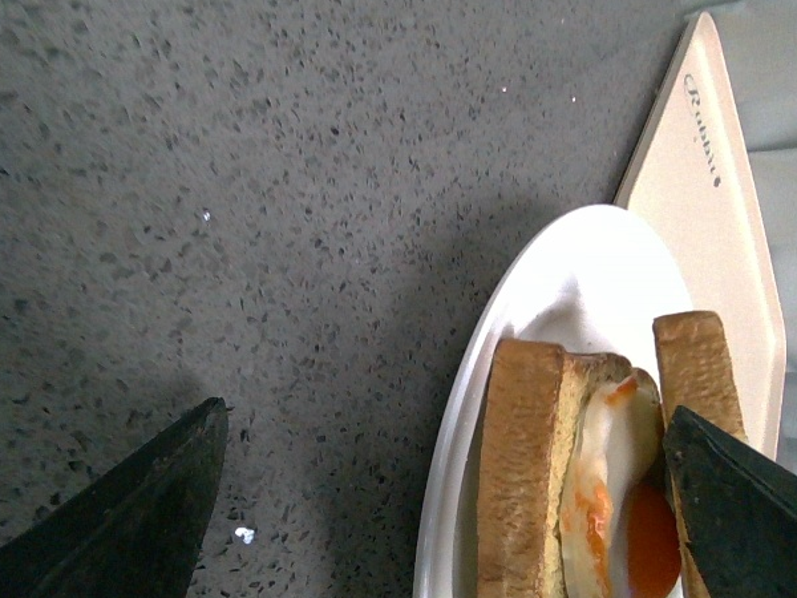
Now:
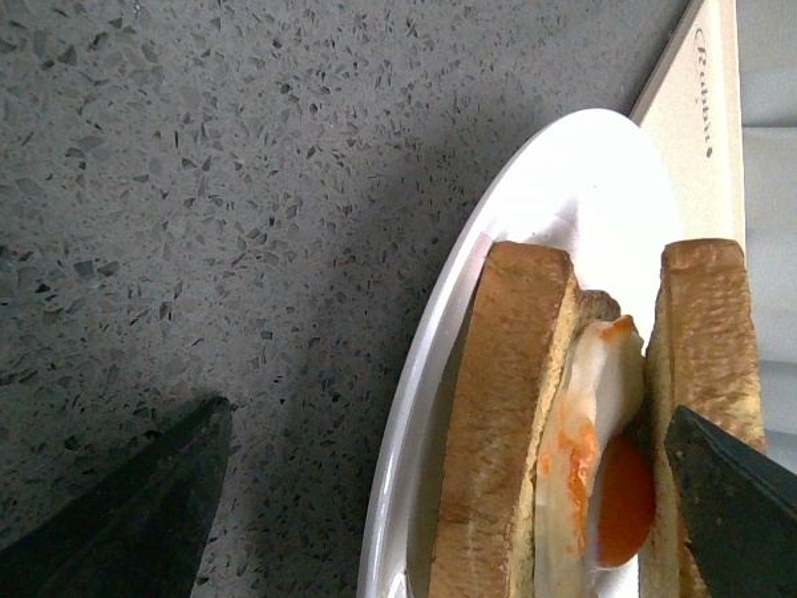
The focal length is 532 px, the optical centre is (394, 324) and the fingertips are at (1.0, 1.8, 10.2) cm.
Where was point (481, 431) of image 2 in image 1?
[505, 501]
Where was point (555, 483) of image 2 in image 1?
[576, 538]
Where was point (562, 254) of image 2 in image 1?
[555, 348]
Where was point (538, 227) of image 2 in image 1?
[542, 308]
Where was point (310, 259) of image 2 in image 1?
[349, 371]
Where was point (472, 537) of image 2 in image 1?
[507, 592]
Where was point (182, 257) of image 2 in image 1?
[253, 391]
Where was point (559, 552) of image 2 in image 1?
out of view
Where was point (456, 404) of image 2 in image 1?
[481, 479]
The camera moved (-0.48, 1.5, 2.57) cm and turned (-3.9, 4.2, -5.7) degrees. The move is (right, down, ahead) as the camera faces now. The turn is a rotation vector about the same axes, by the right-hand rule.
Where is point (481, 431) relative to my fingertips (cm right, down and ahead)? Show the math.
Same point in image 1: (505, 501)
Lens distortion: small
Without the rotation = (505, 501) rotated by (3.9, -4.2, 5.7) degrees = (447, 468)
Shift in y = 468 − 431 = 37 px
Pixels from centre = 468 − 324 = 144 px
Depth = (focal length × move down − pixels from centre × move ahead) / shift = (532 × 1.5 − 144 × 2.57) / 37 = (798 − 370.08) / 37 = 427.92 / 37 = 11.6 cm
Right of the camera = (x − centre x) × depth / focal length = (481 − 394) × 11.6 / 532 = 1.9 cm
Down from the camera = (y − centre y) × depth / focal length = (431 − 324) × 11.6 / 532 = 2.3 cm
From the fingertips = (right, down, depth) − fingertips = (1.9, 2.3, 11.6) − (1.0, 1.8, 10.2) = (0.9, 0.5, 1.4) cm
Between the fingers? maybe
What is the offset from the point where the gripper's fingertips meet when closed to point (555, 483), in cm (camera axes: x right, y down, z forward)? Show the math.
Same point in image 1: (576, 538)
Lens distortion: small
Without the rotation = (576, 538) rotated by (3.9, -4.2, 5.7) degrees = (510, 507)
Shift in x = 510 − 555 = -45 px
Pixels from centre = 510 − 394 = 116 px
Depth = (focal length × move right − pixels from centre × move ahead) / shift = (532 × (-0.48) − 116 × 2.57) / (-45) = (-255.36 − 298.12) / (-45) = -553.48 / (-45) = 12.3 cm
Right of the camera = (x − centre x) × depth / focal length = (555 − 394) × 12.3 / 532 = 3.7 cm
Down from the camera = (y − centre y) × depth / focal length = (483 − 324) × 12.3 / 532 = 3.7 cm
From the fingertips = (right, down, depth) − fingertips = (3.7, 3.7, 12.3) − (1.0, 1.8, 10.2) = (2.7, 1.9, 2.1) cm
Between the fingers? no
